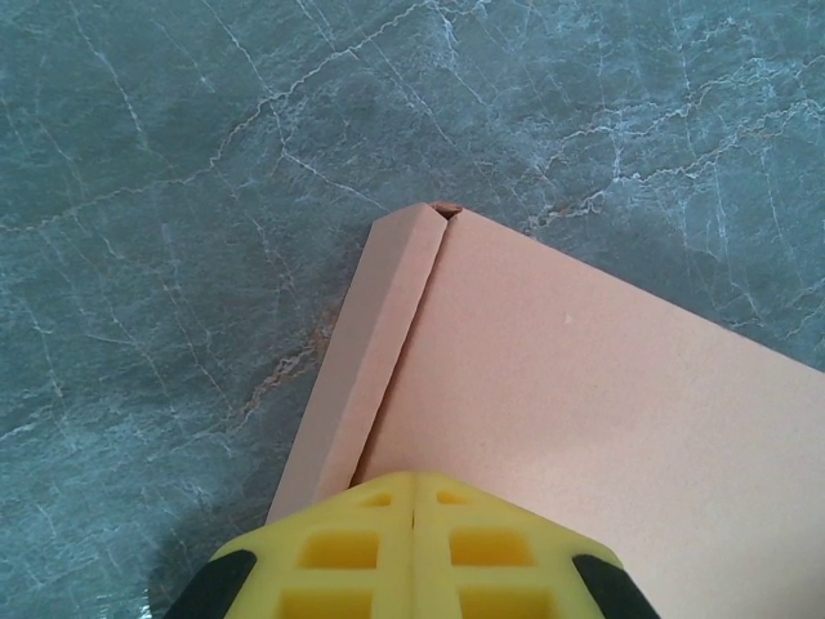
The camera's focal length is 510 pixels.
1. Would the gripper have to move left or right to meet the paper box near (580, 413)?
right
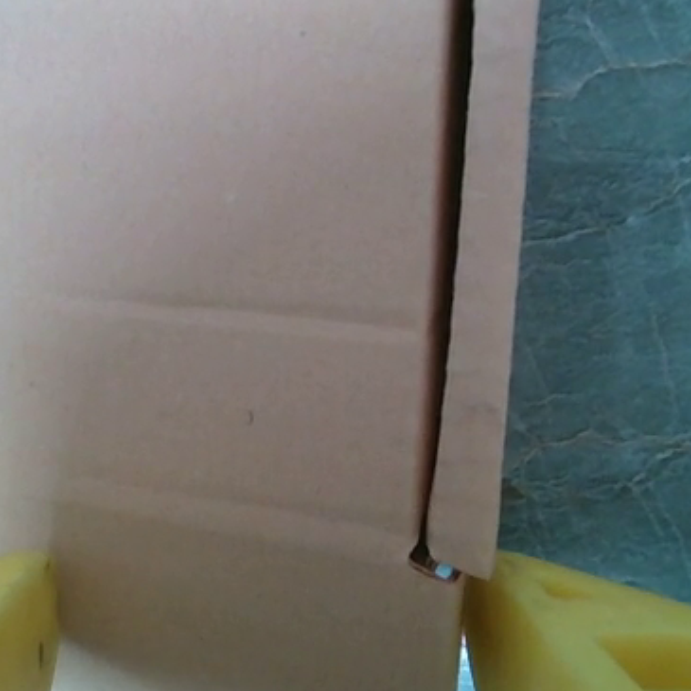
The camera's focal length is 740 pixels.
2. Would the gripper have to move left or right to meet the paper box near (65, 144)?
left
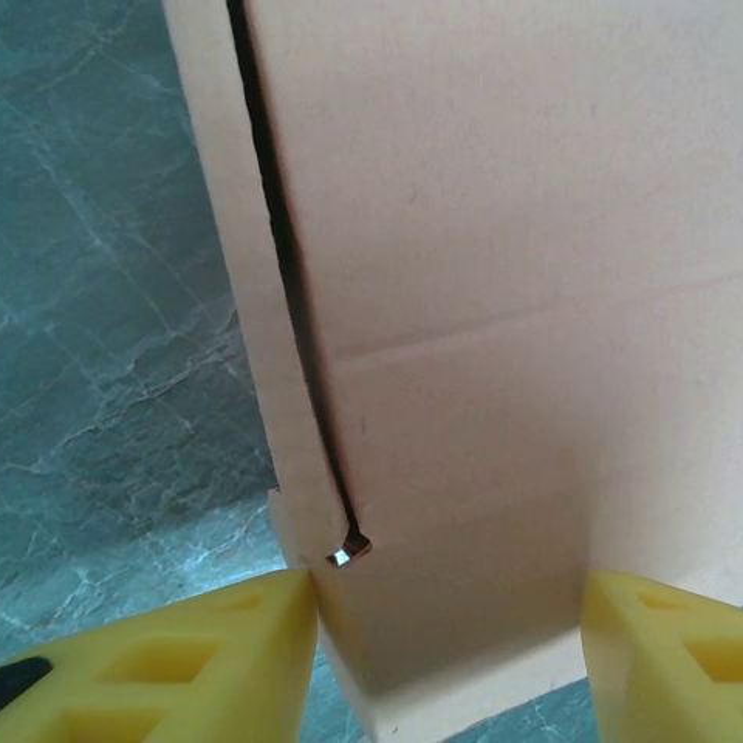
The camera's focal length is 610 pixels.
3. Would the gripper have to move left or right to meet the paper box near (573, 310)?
right
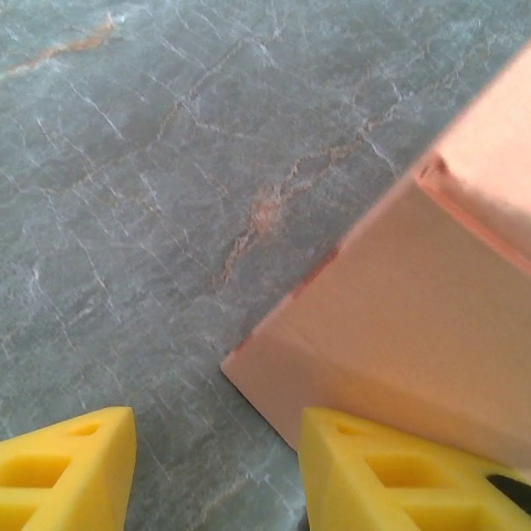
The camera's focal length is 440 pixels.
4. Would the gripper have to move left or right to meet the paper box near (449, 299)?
right
